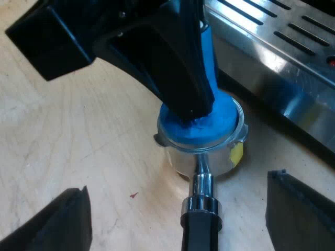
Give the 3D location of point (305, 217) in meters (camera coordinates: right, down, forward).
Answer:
(0.035, 0.023, 0.085)

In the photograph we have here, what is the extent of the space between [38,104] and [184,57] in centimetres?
19.6

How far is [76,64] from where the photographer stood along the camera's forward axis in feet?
0.35

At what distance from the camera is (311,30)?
0.24m

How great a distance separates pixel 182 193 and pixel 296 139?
0.10 metres

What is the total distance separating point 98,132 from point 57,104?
56 mm

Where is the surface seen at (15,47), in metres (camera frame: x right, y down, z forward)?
(-0.173, -0.092, 0.354)

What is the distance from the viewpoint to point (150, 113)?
0.914 ft

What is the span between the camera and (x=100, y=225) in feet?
0.72

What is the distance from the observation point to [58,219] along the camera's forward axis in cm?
8.4

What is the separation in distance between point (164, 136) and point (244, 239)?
8.3 centimetres

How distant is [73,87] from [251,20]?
0.17 metres

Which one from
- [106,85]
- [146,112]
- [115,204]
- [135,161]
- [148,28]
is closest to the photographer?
[148,28]

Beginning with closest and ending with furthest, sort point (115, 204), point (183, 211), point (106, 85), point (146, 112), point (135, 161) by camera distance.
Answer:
1. point (183, 211)
2. point (115, 204)
3. point (135, 161)
4. point (146, 112)
5. point (106, 85)

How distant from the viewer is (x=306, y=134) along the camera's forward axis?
0.23 metres

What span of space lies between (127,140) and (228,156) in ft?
0.30

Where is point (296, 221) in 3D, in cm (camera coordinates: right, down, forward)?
(3.5, 2.5, 9.0)

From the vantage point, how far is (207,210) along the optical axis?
0.19m

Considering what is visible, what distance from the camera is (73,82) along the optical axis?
311mm

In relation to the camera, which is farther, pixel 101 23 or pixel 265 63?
pixel 265 63

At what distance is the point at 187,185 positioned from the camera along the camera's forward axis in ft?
0.76

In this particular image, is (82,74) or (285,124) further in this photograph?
(82,74)

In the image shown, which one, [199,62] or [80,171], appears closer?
[199,62]
